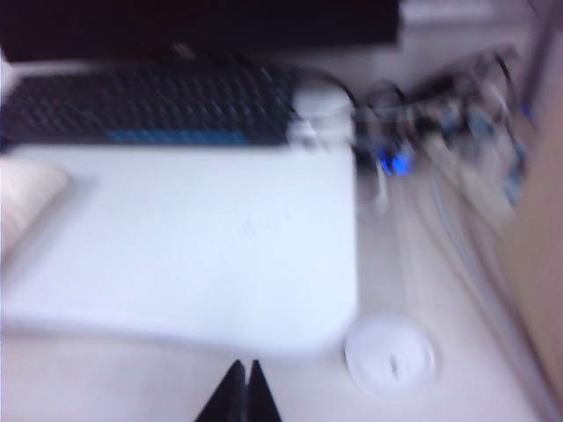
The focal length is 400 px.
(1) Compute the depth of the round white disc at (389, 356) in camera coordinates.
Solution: 32.0 centimeters
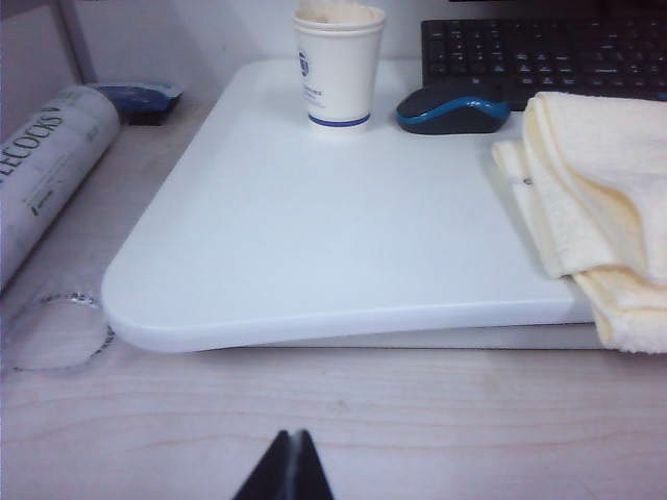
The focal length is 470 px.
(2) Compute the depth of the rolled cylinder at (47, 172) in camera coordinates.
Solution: 37.6 centimeters
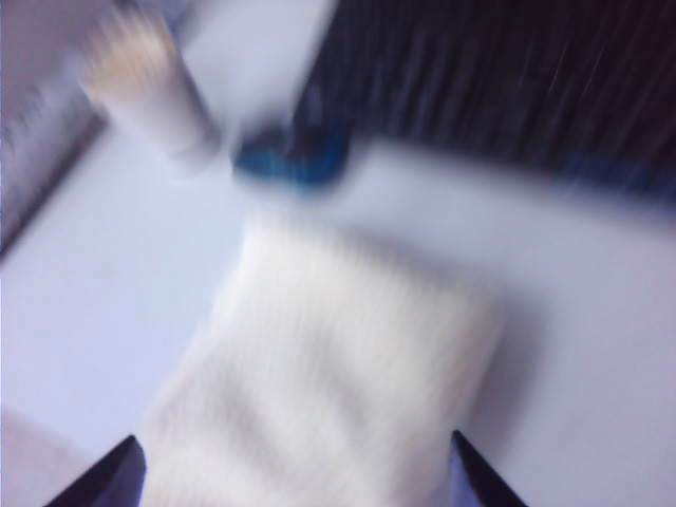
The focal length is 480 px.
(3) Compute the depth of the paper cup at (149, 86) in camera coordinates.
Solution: 32.8 centimeters
